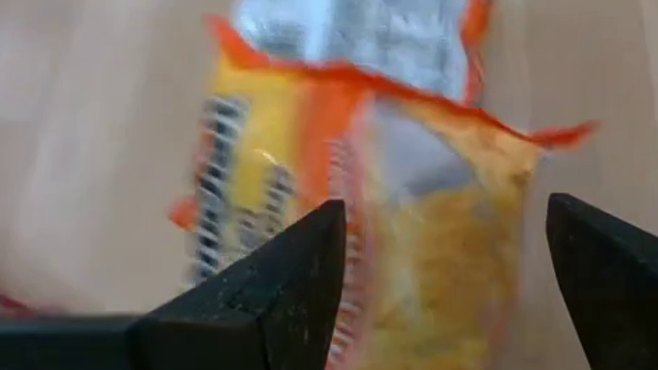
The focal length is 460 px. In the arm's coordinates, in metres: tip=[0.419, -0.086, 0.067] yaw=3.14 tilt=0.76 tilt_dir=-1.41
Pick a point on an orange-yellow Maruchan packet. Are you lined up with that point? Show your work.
Orange-yellow Maruchan packet: at (324, 132)
Going straight down, the gripper lands at: (444, 237)
Gap right in the picture ≈ -0.033 m
Gap up in the picture ≈ 0.029 m
Picture right, in the arm's axes = (cos(yaw), sin(yaw)) = (cos(3.14), sin(3.14)) = (-1.000, 0.002)
Picture up, in the arm's axes = (-sin(yaw), cos(yaw)) = (-0.002, -1.000)
Move = gap right × picture right + gap up × picture up = -0.033 × (-1.000, 0.002) + 0.029 × (-0.002, -1.000) = (0.033, -0.029) m
Goal = tip + move = (0.419, -0.086) + (0.033, -0.029) = (0.452, -0.115) m
Length of the move = √(0.033² + (-0.029)²) = 0.044 m
Lined up (within 0.02 m)? 0.044 ≥ 0.02, so no
